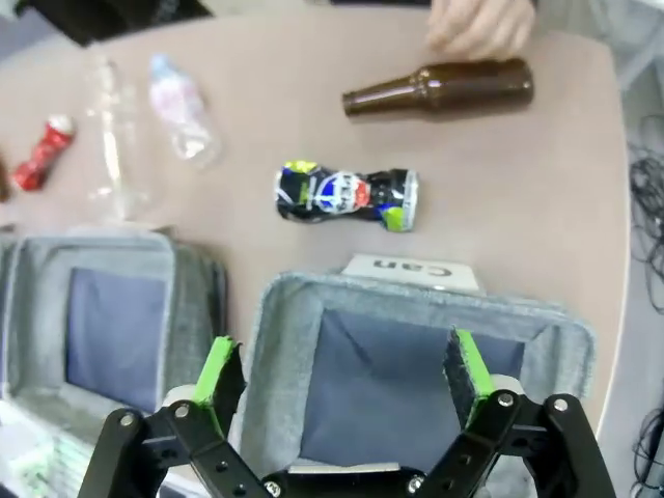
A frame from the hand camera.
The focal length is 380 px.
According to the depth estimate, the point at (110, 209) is 443 millimetres from the camera.
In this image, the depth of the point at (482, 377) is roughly 118 millimetres.
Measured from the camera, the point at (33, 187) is 456 millimetres away.
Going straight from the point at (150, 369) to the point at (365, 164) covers 341 millimetres.
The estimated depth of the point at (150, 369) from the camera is 403 millimetres.
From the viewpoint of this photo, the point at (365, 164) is 382 millimetres away.
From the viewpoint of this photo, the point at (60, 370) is 417 millimetres away.
